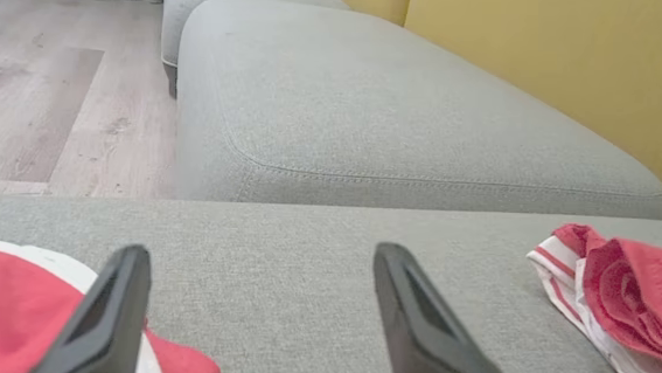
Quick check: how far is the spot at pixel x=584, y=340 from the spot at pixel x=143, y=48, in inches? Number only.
87.2
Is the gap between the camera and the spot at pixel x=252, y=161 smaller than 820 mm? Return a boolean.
true
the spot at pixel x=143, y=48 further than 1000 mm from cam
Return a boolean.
true
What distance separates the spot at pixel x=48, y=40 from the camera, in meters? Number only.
2.134
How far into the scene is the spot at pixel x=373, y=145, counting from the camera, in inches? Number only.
24.1
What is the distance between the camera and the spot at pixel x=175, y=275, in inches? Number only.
11.0
